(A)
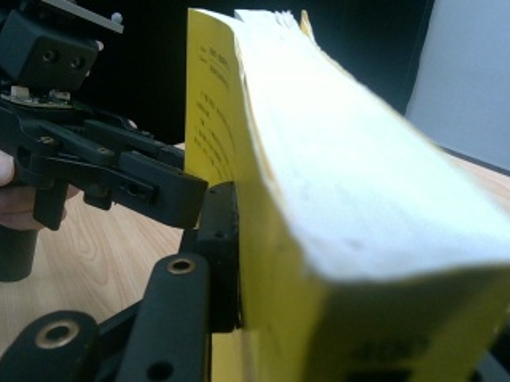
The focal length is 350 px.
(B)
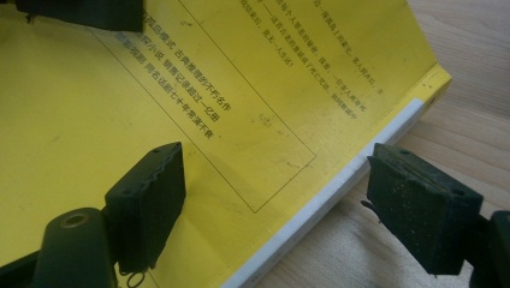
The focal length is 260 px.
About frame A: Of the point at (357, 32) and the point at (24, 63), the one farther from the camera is the point at (357, 32).
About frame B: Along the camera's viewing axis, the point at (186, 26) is 10 cm out.
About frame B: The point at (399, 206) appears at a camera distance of 7 cm.
